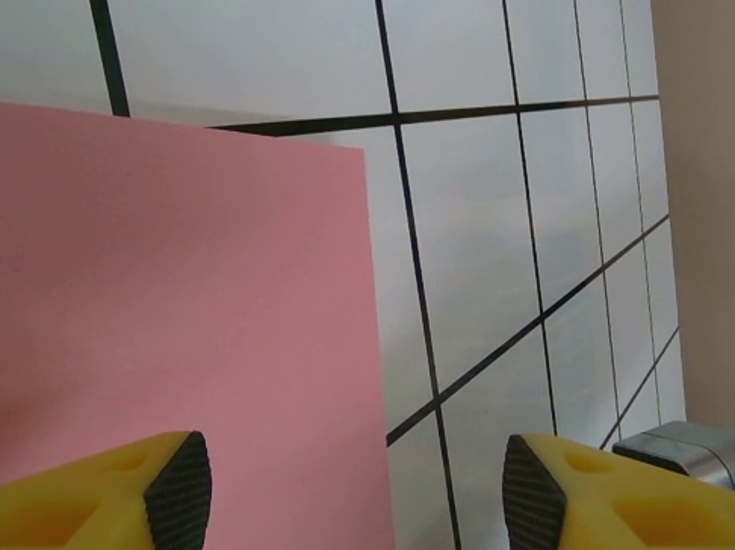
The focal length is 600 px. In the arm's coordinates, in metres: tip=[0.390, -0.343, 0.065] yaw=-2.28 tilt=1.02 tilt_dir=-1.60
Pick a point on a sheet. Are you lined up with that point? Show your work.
Sheet: at (170, 315)
Spot straight below the gripper: (156, 418)
Gap right in the image ≈ 0.002 m
Gap up in the image ≈ 0.023 m
Image right, in the arm's axes = (cos(yaw), sin(yaw)) = (cos(-2.28), sin(-2.28)) = (-0.651, -0.759)
Image up, in the arm's axes = (-sin(yaw), cos(yaw)) = (0.759, -0.651)
Move = gap right × image right + gap up × image up = 0.002 × (-0.651, -0.759) + 0.023 × (0.759, -0.651) = (0.016, -0.016) m
Target = tip + move = (0.390, -0.343) + (0.016, -0.016) = (0.406, -0.359) m
Distance to move = √(0.016² + (-0.016)²) = 0.023 m
Lined up (within 0.02 m)? 0.023 ≥ 0.02, so no
